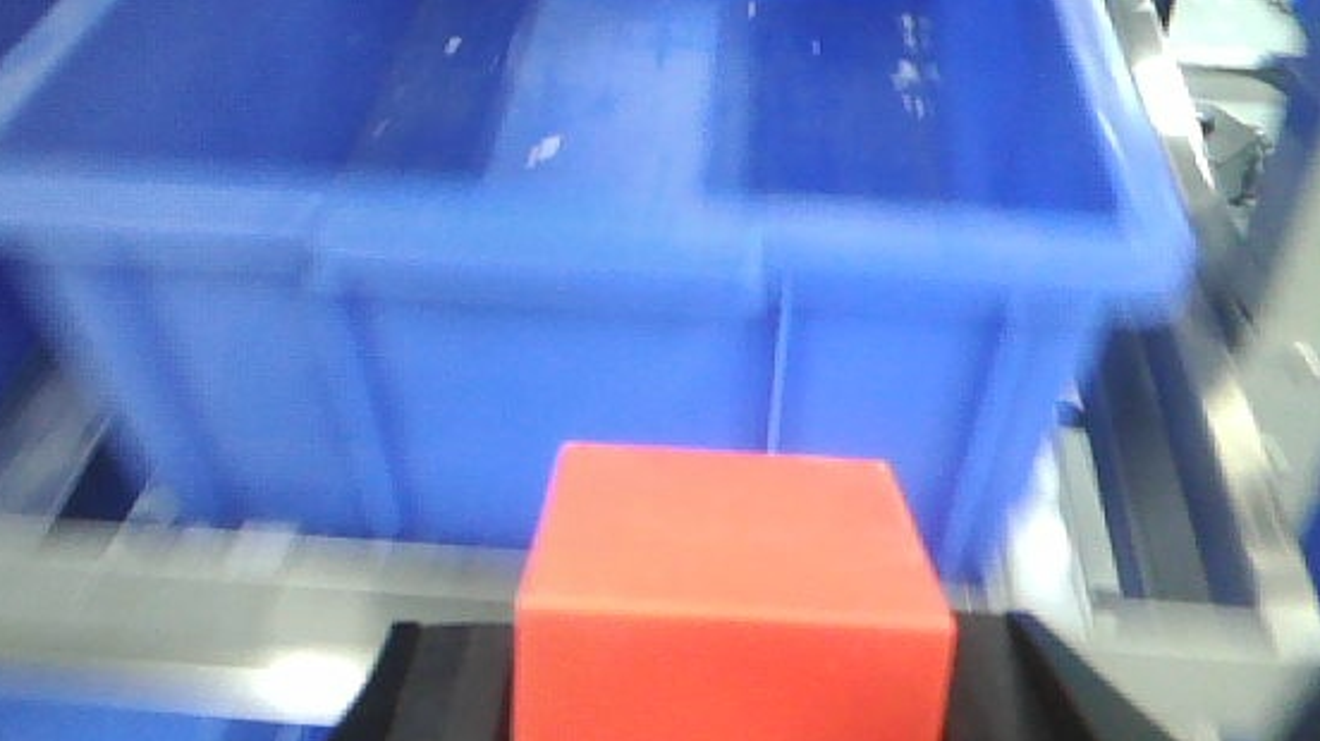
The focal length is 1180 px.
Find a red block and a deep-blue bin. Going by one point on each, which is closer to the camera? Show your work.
Red block: at (740, 627), depth ≈ 9.2 cm
Deep-blue bin: at (419, 166), depth ≈ 63.9 cm
Depths: 9.2 < 63.9
Closer to the camera: red block
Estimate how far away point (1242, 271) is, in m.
0.526
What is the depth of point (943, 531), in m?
0.445
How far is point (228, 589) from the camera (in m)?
0.453
